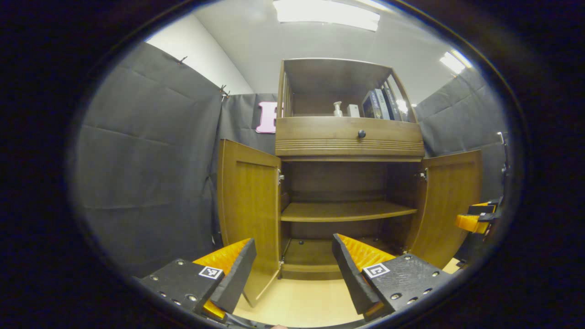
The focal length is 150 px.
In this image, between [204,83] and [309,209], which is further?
[204,83]

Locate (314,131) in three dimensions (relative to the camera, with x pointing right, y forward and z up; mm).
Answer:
(76, 475, 136)

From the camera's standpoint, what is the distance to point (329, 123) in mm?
474

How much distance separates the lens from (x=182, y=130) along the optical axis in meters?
0.719

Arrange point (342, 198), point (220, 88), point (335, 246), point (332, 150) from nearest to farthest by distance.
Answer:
point (335, 246) < point (332, 150) < point (342, 198) < point (220, 88)

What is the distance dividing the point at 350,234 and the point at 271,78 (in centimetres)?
256.8

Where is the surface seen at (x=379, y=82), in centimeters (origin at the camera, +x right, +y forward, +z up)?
(53.4, 63.1, 59.5)

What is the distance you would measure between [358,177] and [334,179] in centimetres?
14.5

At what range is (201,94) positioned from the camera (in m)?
0.853

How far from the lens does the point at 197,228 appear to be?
0.733m

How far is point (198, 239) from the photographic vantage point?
0.706 m

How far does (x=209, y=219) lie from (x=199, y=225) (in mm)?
106

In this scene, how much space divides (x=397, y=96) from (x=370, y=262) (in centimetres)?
84.3

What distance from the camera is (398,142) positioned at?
425mm

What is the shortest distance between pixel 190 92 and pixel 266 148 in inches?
31.09

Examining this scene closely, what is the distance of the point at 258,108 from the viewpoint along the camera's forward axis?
112.4 centimetres

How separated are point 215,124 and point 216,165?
387 millimetres

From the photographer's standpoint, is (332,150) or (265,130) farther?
(265,130)

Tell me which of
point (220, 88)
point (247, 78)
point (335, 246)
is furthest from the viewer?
point (247, 78)

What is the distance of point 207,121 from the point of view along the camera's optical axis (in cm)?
94.2

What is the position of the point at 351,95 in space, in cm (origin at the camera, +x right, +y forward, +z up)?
(40.2, 82.4, 55.6)

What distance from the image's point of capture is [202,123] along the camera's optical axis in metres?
0.892
